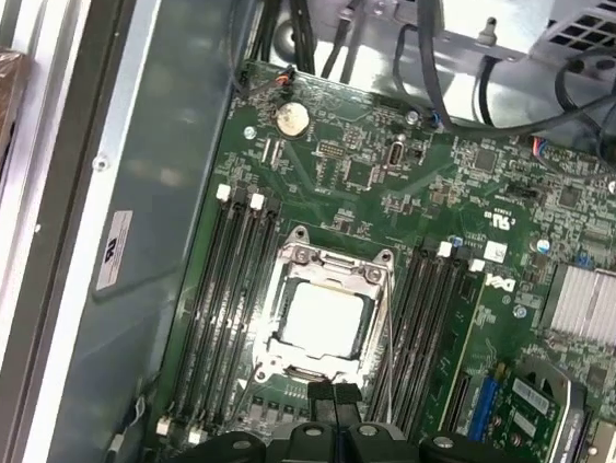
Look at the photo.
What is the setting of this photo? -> Inside an open computer case
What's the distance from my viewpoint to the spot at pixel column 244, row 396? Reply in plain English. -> That's 0.280 m.
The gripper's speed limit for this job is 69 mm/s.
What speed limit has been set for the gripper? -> The gripper's speed limit is 69 mm/s.
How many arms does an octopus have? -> Eight arms
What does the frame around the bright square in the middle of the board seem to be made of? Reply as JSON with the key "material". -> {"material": "metal"}
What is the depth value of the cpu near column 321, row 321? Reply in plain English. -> The depth is 0.269 m.
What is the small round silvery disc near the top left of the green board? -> It looks like a coin cell battery.
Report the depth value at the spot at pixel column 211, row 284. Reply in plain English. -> Roughly 0.274 m.
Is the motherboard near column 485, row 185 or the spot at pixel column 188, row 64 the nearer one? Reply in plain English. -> Should be the spot at pixel column 188, row 64.
